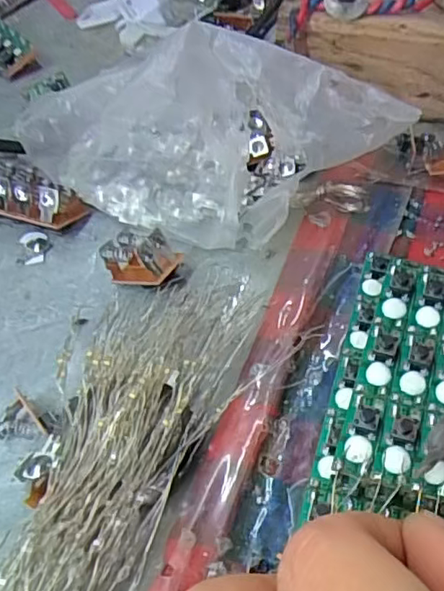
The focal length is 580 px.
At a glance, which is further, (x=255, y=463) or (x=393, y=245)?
(x=393, y=245)

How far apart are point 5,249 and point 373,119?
14.5 centimetres

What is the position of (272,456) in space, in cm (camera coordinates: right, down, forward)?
(1.5, 4.7, 16.5)

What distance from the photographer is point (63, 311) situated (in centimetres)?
21.5

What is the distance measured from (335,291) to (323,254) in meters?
0.02

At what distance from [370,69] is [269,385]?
16.9 centimetres

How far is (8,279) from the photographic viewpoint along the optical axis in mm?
227

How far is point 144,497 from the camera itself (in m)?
0.15

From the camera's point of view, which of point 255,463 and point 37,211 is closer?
point 255,463

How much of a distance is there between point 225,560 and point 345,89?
0.17 m

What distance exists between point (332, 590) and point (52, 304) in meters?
0.16

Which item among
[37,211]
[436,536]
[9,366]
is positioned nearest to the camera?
[436,536]

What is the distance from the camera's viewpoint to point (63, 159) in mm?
257

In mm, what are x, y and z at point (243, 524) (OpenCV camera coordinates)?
(6, 62, 151)

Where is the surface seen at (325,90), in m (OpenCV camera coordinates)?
(0.039, -0.073, 0.216)

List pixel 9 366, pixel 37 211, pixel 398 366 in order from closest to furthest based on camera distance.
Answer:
pixel 398 366
pixel 9 366
pixel 37 211

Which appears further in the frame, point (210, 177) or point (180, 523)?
point (210, 177)

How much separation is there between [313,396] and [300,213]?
0.292ft

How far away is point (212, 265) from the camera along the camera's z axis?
224 mm

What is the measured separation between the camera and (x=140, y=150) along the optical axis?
25.9 centimetres

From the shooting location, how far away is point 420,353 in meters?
0.14

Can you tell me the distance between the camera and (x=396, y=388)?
0.14 meters

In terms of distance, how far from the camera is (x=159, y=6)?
32.7 centimetres
